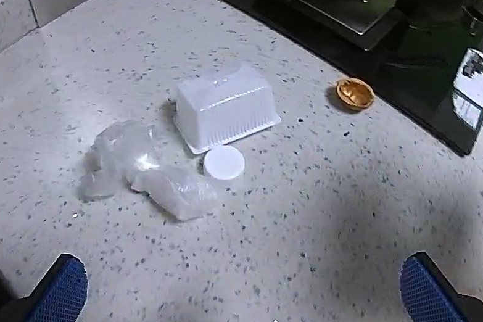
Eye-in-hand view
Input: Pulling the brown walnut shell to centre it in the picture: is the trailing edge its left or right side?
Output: Right
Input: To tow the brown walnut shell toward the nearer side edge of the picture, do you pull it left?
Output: No
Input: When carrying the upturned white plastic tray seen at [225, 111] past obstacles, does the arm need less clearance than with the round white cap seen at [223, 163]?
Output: No
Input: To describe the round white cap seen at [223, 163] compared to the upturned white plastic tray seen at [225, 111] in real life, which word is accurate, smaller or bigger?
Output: Smaller
